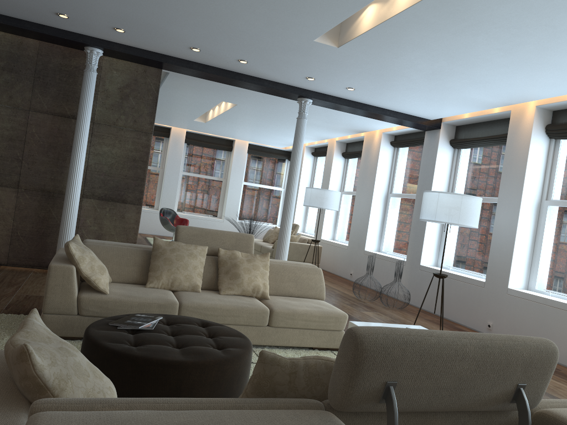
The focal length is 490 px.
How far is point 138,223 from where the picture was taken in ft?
22.3

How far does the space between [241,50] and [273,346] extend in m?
3.37

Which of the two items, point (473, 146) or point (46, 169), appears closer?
point (46, 169)

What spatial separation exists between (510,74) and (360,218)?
508 cm

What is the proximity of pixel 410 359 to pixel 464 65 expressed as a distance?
443cm

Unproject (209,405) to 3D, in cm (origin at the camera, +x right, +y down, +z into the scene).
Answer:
(-20, 53, 135)

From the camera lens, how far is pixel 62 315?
3.70 metres

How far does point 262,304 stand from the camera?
4.37m

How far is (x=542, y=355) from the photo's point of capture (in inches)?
63.3

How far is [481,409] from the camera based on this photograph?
161 cm

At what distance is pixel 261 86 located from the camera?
22.6 ft

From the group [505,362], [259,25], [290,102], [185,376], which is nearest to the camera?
[505,362]

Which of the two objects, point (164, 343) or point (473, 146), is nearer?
point (164, 343)

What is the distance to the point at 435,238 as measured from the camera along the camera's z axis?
8.01 metres

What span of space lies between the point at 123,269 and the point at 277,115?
5782 mm

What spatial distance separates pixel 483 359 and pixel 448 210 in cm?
447

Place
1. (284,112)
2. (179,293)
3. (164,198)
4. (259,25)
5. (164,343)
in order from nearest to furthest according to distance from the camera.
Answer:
(164,343), (179,293), (259,25), (284,112), (164,198)

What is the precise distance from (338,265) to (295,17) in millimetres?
6787

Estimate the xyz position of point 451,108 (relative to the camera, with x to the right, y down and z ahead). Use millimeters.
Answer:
(2365, -1469, 6909)

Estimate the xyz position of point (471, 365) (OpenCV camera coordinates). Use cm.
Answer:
(58, 47, 151)

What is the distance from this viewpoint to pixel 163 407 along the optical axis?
1.31 meters

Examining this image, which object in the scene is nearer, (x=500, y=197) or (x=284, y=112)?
(x=500, y=197)

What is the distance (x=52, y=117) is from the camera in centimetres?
634
